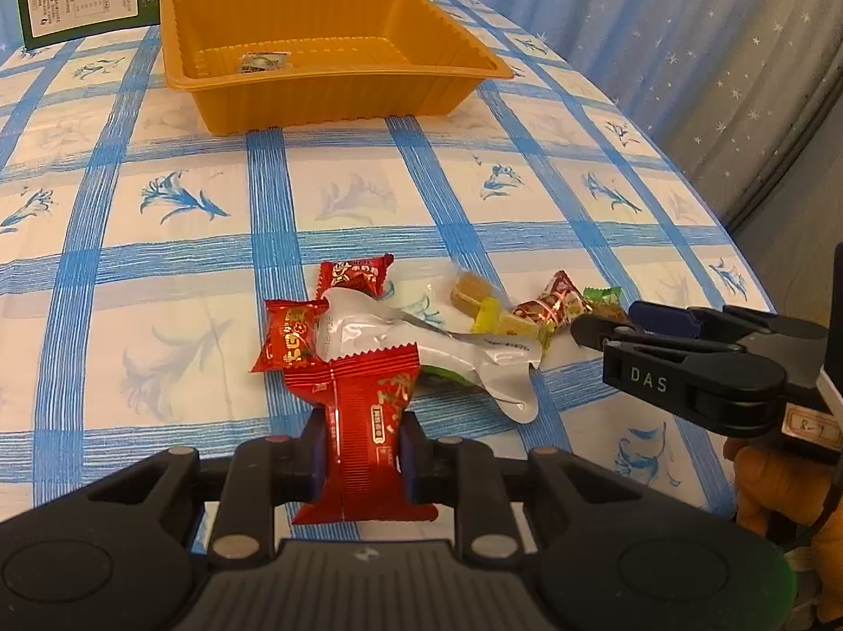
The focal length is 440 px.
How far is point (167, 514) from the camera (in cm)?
6.8
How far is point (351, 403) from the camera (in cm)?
14.5
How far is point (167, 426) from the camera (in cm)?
18.0
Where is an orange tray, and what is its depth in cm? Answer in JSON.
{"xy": [369, 50], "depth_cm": 40.9}
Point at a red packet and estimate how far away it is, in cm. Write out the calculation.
Position in the image: (365, 277)
Endpoints: (319, 276), (385, 275)
Size in pixels = √((385 − 319)² + (276 − 275)²) = 66 px
Actual size ≈ 3.6 cm
Depth = focal length × actual size ÷ size in pixels = 440 × 3.6 ÷ 66 = 24.0 cm
